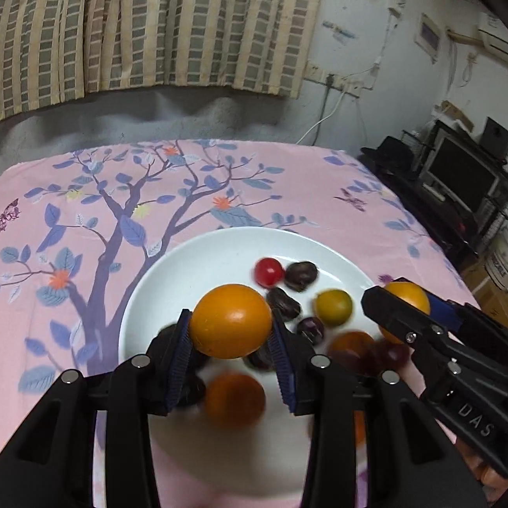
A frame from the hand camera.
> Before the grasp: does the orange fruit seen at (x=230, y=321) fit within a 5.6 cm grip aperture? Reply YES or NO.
YES
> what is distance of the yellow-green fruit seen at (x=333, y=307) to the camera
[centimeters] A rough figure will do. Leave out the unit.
20
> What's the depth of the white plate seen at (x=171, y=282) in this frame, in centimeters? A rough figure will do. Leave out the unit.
21
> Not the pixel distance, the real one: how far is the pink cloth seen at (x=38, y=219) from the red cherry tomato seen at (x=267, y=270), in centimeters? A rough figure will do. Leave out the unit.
31
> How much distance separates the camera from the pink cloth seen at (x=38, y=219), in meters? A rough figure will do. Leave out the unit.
0.25
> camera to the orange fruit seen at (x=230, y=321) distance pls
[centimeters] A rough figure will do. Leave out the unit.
10
